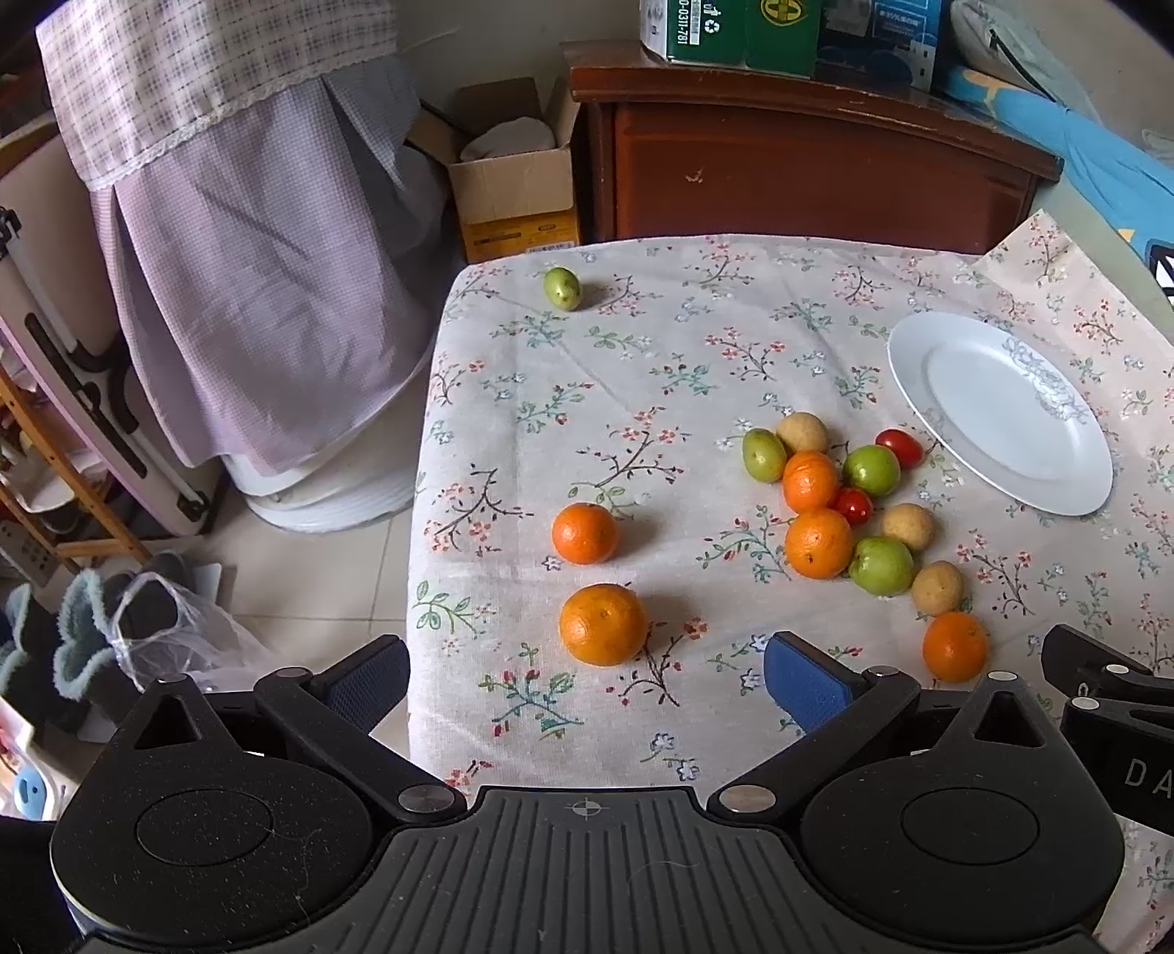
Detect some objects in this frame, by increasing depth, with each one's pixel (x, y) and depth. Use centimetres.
- orange fruit: [955, 644]; 19.3 cm
- orange fruit: [600, 624]; 20.5 cm
- brown round fruit: [938, 589]; 21.2 cm
- green fruit: [881, 566]; 22.1 cm
- orange fruit: [819, 543]; 22.5 cm
- brown round fruit: [913, 525]; 23.4 cm
- orange fruit: [582, 533]; 23.7 cm
- red cherry tomato: [853, 503]; 24.7 cm
- orange fruit: [811, 479]; 24.8 cm
- green fruit: [874, 470]; 25.5 cm
- green fruit: [764, 455]; 26.8 cm
- red cherry tomato: [908, 451]; 27.3 cm
- brown round fruit: [800, 431]; 27.3 cm
- white oval plate: [1010, 416]; 30.4 cm
- brown wooden cabinet: [674, 150]; 35.9 cm
- green fruit: [562, 288]; 36.7 cm
- clear plastic bag: [206, 643]; 43.3 cm
- cardboard box: [522, 202]; 49.8 cm

